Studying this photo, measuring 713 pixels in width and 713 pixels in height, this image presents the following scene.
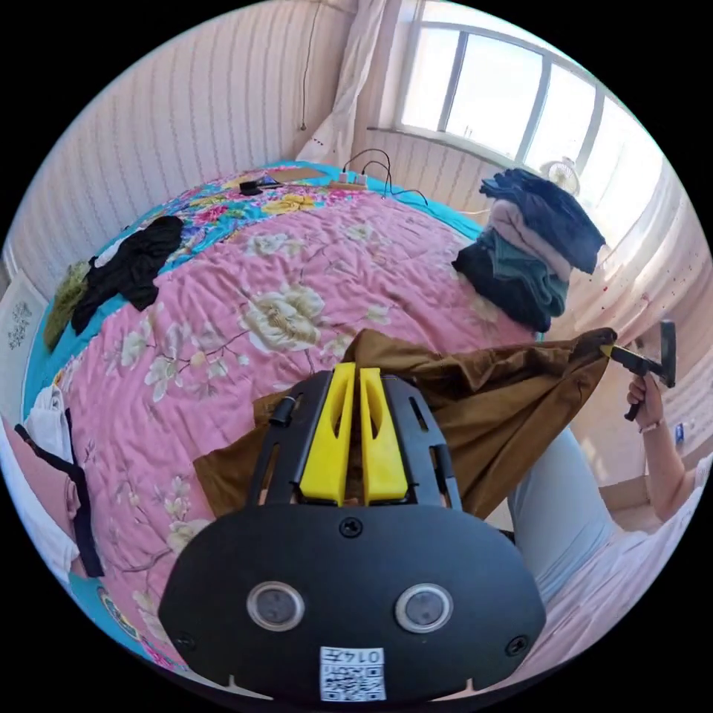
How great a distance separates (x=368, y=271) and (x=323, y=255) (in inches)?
4.81

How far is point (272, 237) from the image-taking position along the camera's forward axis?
492 millimetres

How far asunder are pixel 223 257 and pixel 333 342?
405mm

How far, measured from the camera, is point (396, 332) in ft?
1.23

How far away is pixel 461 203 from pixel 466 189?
0.11 m

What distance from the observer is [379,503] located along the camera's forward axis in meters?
0.06

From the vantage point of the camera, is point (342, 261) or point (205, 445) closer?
point (205, 445)

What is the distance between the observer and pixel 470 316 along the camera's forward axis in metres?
0.43

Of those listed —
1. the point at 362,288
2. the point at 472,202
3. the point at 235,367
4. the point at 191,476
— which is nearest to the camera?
the point at 191,476

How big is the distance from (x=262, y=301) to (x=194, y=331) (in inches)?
6.00

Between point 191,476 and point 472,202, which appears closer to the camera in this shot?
point 191,476

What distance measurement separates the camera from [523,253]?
0.35 m

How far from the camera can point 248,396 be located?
0.30 m

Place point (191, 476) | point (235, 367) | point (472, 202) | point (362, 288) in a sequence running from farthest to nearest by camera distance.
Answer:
point (472, 202)
point (362, 288)
point (235, 367)
point (191, 476)

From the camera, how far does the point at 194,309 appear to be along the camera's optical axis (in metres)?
0.36

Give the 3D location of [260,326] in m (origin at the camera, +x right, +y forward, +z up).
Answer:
(-0.184, 0.359, 0.071)

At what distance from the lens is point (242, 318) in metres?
0.36

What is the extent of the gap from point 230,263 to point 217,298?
0.12 m

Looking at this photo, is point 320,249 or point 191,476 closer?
point 191,476

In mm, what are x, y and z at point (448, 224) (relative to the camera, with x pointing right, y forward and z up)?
(361, 689, 564)

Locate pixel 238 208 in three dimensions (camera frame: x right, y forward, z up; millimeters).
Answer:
(-493, 623, 634)

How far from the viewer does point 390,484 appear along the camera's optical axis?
0.205 ft

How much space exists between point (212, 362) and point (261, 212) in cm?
64.2
